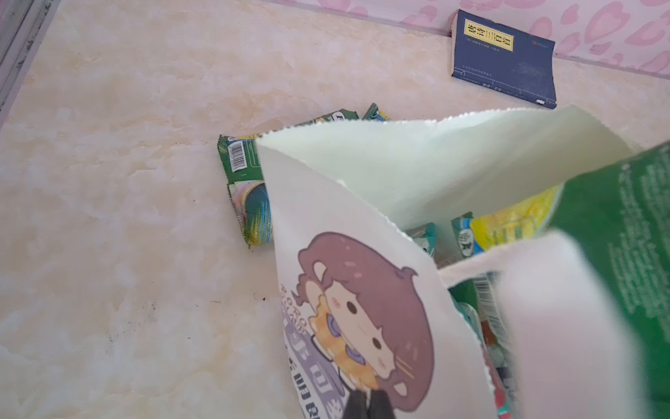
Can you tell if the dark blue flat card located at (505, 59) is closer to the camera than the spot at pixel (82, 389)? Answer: no
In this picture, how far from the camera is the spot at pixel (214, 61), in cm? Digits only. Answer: 45.9
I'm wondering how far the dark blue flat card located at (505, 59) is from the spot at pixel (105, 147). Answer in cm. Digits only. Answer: 57.7
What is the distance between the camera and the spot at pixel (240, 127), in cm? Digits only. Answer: 42.2
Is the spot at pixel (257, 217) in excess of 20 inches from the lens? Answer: no
